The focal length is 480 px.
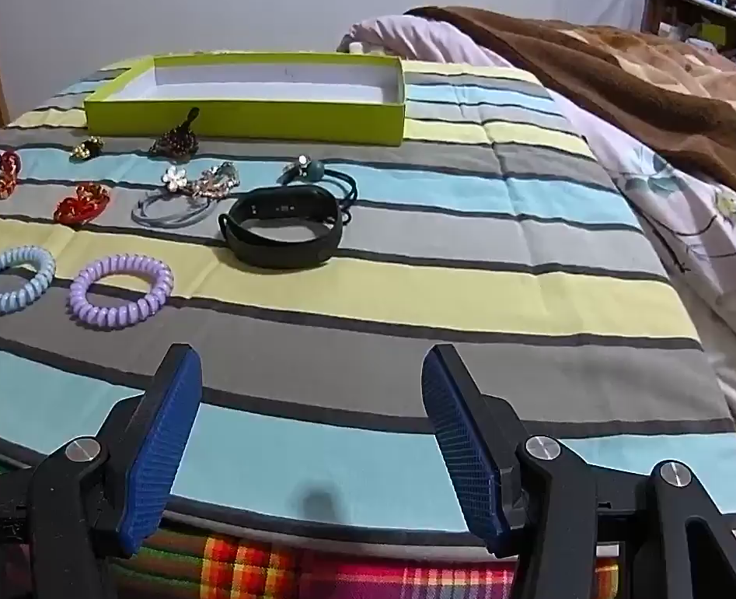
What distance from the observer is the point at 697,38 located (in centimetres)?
170.7

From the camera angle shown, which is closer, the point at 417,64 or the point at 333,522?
the point at 333,522

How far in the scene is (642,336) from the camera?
0.213m

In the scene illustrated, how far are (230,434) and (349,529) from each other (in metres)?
0.056

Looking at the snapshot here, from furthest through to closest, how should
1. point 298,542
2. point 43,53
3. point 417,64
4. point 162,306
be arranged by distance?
point 43,53, point 417,64, point 162,306, point 298,542

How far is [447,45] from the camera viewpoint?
2.229ft

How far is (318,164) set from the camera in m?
0.305

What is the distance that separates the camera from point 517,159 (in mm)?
339

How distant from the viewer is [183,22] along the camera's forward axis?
1168 millimetres

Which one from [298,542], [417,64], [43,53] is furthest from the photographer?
[43,53]

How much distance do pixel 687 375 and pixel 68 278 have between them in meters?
0.320

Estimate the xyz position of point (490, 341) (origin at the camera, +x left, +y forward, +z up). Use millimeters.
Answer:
(-55, 211, -19)

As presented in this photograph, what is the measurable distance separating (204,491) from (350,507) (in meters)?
0.048

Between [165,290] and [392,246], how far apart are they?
122 mm

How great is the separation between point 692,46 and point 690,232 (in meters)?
1.255

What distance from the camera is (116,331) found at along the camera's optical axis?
19.7 cm

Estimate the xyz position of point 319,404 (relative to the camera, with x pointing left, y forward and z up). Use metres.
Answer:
(0.018, 0.180, -0.040)

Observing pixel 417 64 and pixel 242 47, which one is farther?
pixel 242 47

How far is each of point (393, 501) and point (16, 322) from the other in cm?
19.2

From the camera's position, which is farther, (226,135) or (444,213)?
(226,135)

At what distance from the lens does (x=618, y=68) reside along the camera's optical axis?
2.108ft

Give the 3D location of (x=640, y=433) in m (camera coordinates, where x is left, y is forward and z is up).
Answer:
(-0.115, 0.172, -0.059)

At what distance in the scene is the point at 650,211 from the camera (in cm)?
43.3
